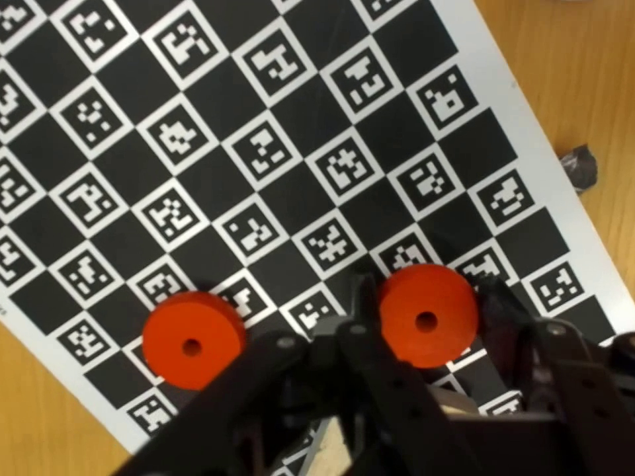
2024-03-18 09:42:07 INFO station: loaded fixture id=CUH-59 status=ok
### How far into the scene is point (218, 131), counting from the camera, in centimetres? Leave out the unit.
16.2

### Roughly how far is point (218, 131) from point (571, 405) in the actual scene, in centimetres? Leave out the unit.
12.7

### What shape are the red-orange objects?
Round, with a center hole

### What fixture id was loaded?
CUH-59

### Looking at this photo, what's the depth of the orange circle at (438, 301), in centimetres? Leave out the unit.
16.0

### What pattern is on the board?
It has a black and white checkerboard pattern with small coded markers in the white squares.

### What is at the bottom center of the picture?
It is a black robotic gripper.

